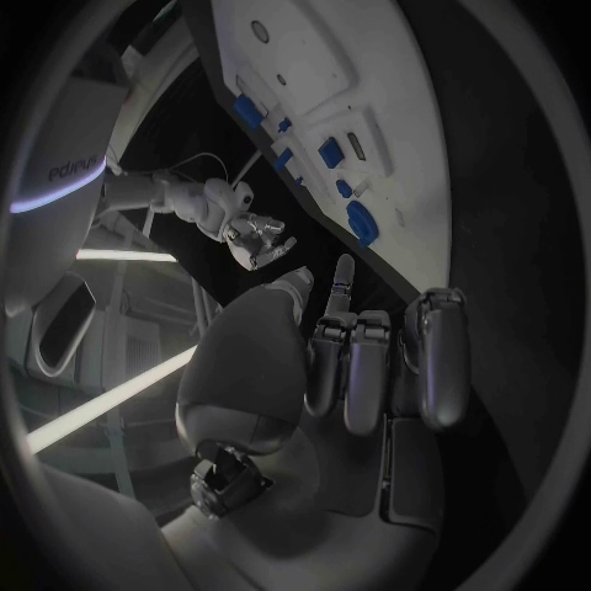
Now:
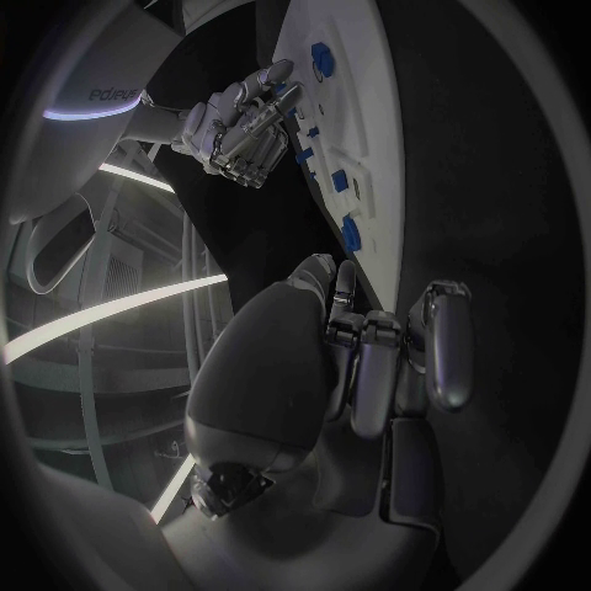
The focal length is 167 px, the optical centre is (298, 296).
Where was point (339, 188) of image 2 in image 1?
[332, 163]
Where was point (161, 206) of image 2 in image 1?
[168, 277]
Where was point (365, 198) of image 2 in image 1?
[373, 150]
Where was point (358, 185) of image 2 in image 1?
[358, 136]
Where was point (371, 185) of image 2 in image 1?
[375, 125]
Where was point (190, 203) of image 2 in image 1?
[193, 266]
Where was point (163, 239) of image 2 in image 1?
[176, 308]
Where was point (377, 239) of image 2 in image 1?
[402, 206]
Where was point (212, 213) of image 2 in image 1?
[215, 268]
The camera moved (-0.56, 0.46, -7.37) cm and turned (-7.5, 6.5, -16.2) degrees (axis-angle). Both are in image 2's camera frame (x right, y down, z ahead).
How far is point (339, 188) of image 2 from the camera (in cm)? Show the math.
Match in image 1: (332, 163)
Lens distortion: too large to triangulate
Depth ≈ 21.4 cm
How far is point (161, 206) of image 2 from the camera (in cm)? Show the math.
Match in image 1: (168, 277)
Lens distortion: too large to triangulate
Depth ≈ 233.8 cm
